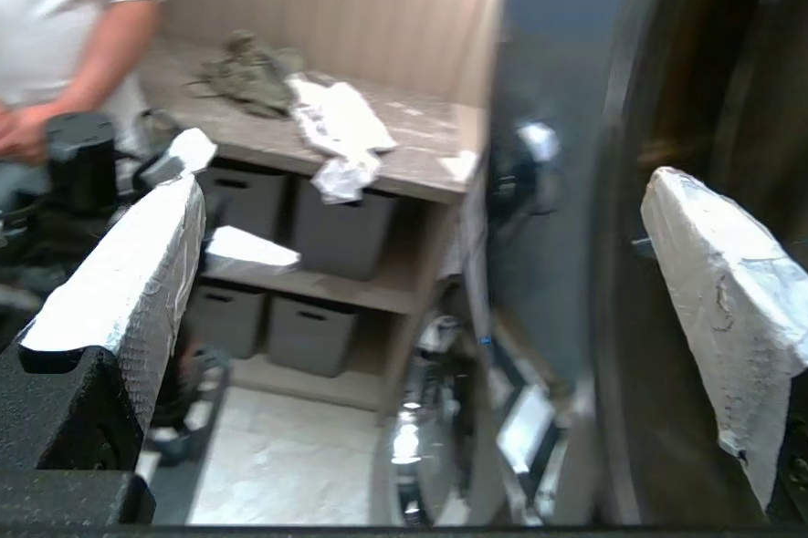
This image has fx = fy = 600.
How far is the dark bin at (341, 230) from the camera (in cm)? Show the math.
Real size ≈ 22.4 cm
Endpoints: (294, 223), (385, 238)
Size in the image = √((385 − 294)² + (238 − 223)²) = 92 px
Depth = focal length × real size / size in the image = 600 × 22.4 / 92 = 146.1 cm
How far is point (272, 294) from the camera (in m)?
1.642
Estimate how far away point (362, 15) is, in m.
1.550
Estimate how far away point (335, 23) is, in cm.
156.3
